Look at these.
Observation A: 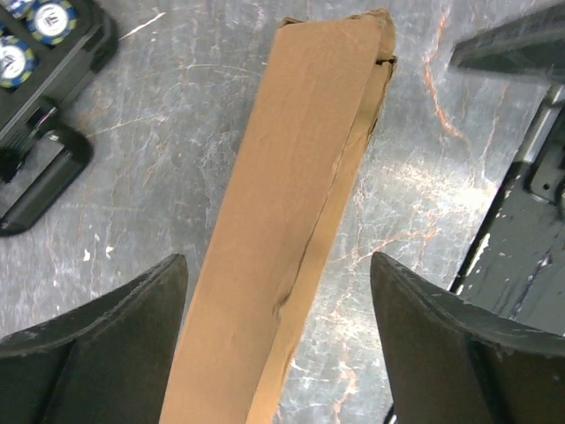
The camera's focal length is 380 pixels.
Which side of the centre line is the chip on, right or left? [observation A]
left
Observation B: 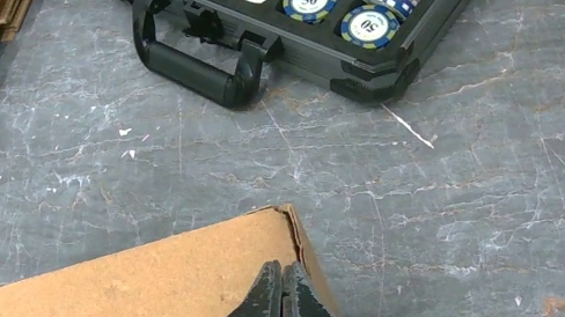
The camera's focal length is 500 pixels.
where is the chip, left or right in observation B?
right
